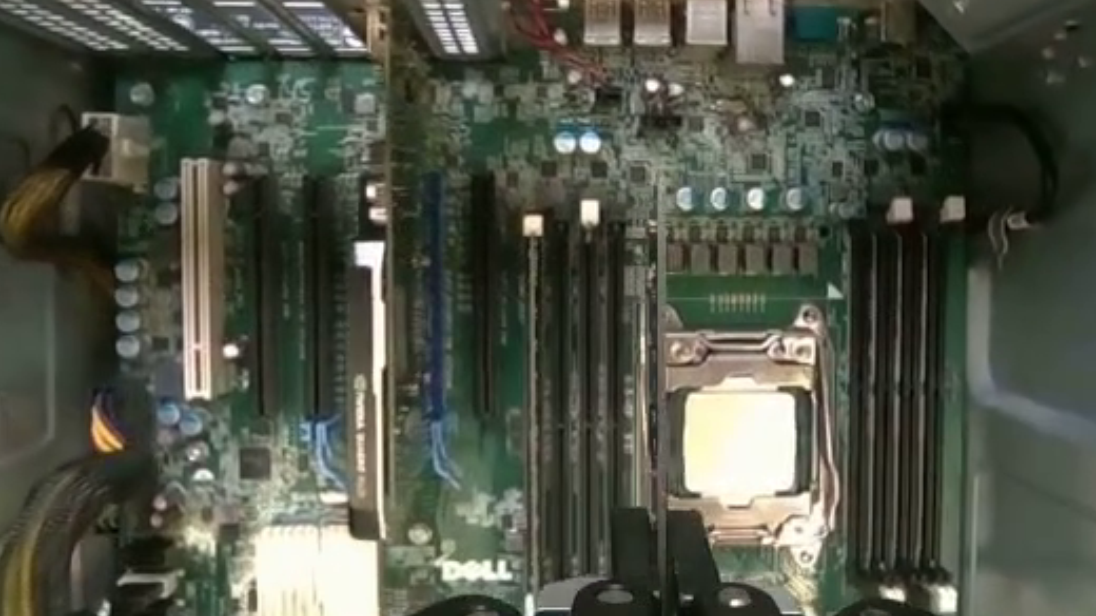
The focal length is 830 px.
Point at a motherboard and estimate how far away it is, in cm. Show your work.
Pixel: (447, 311)
Endpoints: (150, 390), (962, 317)
Size in pixels = √((962 − 150)² + (390 − 317)²) = 815 px
Actual size ≈ 30.8 cm
Depth = focal length × actual size ÷ size in pixels = 830 × 30.8 ÷ 815 = 31.4 cm
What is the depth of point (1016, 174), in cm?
29.0
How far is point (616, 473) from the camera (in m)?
0.315
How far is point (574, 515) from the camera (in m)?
0.314
